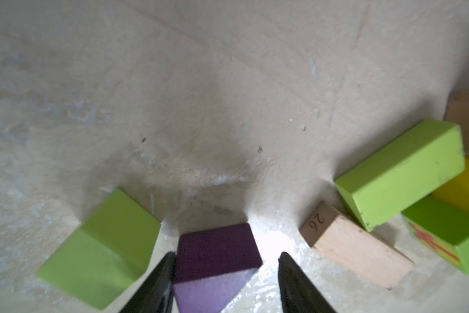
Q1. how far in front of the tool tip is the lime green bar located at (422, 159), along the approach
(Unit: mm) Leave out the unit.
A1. 18

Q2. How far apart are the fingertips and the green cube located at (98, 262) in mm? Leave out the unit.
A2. 57

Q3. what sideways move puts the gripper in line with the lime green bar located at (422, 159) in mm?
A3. right: 97

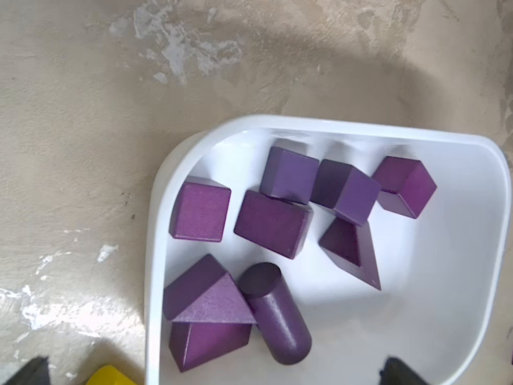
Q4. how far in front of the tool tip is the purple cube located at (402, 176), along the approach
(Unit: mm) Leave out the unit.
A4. 157

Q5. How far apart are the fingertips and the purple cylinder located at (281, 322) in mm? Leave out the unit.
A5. 134

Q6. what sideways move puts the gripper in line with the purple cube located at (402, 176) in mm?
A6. right: 131

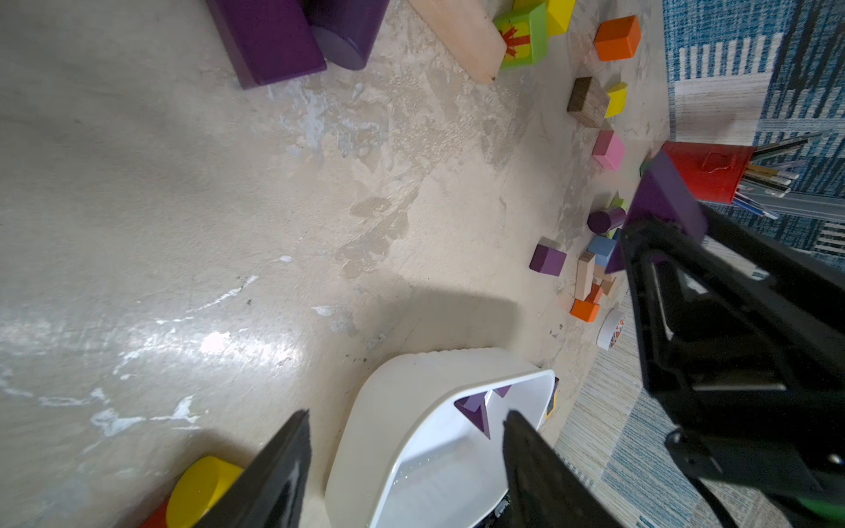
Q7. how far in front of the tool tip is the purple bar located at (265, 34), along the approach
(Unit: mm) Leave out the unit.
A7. 68

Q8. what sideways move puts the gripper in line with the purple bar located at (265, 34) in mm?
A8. left: 52

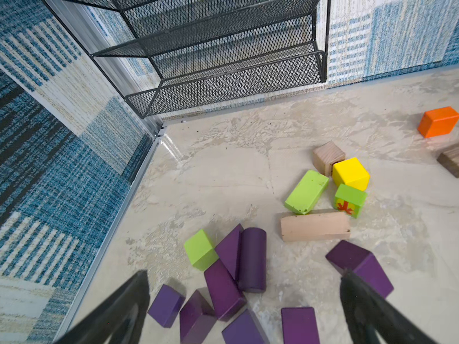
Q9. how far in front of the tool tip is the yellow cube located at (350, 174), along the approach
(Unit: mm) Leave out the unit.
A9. 143

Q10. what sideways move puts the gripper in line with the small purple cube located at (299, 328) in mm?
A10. right: 46

